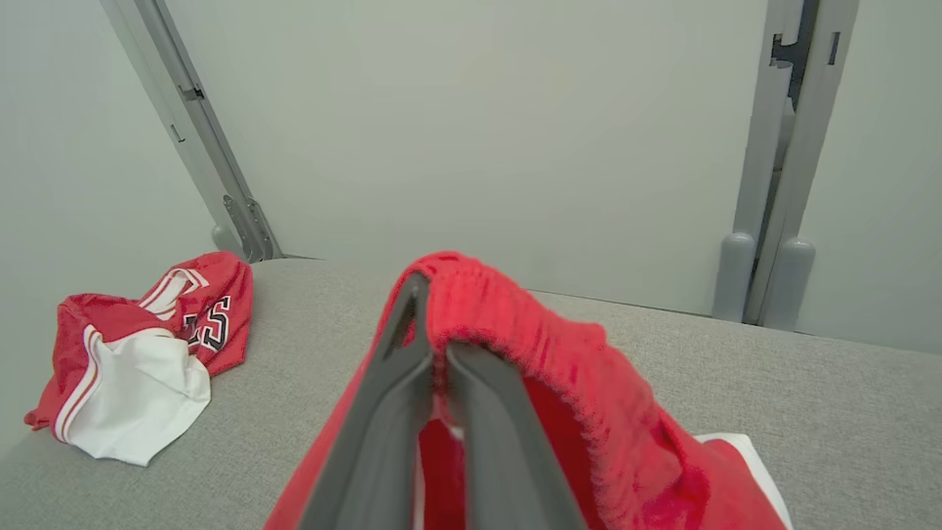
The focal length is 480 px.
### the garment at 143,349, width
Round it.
about 0.14 m

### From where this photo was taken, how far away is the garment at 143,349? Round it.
about 0.42 m

